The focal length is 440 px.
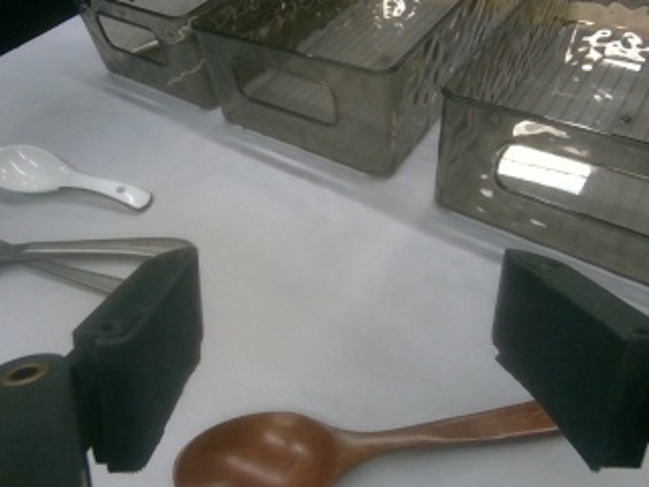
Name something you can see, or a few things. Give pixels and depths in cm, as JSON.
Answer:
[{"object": "spoon", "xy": [284, 451], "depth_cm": 17.3}]

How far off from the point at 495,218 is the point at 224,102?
210 mm

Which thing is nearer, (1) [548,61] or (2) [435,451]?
(2) [435,451]

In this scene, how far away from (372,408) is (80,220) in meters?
0.231

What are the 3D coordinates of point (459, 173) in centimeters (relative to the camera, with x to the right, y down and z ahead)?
(7.3, -3.8, 24.1)

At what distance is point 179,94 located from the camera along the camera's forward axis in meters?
0.368

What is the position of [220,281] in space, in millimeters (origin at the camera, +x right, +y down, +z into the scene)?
(-60, 22, 251)

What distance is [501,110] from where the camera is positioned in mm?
200

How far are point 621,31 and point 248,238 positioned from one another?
34.6 centimetres

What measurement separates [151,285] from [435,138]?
0.863 feet

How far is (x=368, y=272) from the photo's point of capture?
24.5cm

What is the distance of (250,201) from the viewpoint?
0.289 meters

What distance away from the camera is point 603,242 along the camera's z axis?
0.711 feet

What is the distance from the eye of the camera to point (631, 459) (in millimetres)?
72

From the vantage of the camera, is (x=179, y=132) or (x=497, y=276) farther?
(x=179, y=132)

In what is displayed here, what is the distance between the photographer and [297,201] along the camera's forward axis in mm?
284

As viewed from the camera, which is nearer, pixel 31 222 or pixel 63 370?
pixel 63 370

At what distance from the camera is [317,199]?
28.3 centimetres
